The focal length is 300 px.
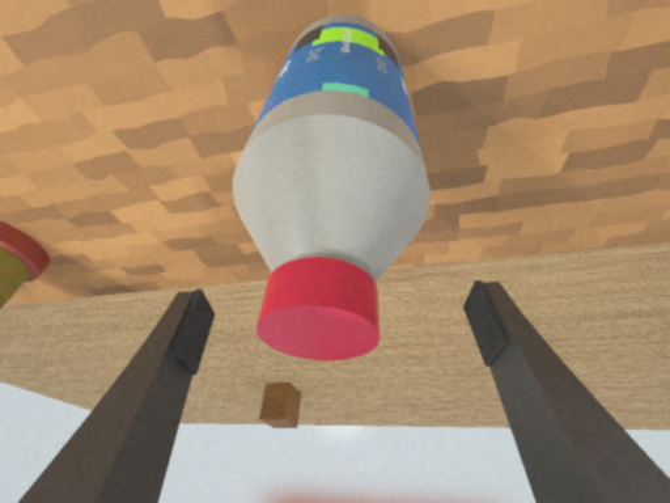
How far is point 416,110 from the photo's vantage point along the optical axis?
0.18m

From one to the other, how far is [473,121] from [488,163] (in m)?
0.04

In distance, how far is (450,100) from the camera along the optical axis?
0.17 m

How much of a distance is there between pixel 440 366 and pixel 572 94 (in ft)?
8.05

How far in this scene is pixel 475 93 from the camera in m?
0.17

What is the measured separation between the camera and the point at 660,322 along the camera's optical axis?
167.1 cm

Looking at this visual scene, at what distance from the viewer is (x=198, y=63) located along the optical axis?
16.8 cm

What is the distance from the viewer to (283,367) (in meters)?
2.54

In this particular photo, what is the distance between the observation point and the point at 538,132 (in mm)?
187

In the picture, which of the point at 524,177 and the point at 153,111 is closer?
the point at 153,111

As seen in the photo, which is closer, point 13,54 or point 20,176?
point 13,54

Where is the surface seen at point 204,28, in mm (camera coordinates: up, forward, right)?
(115, 155, -67)

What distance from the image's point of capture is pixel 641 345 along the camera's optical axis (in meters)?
1.88

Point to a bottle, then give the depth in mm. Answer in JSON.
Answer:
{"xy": [331, 187], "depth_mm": 76}

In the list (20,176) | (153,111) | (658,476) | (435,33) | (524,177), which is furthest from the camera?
(20,176)

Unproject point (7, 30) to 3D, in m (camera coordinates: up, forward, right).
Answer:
(0.118, 0.161, -0.175)

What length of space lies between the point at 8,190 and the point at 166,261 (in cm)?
12.9

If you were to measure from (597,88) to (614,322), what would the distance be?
2149 mm
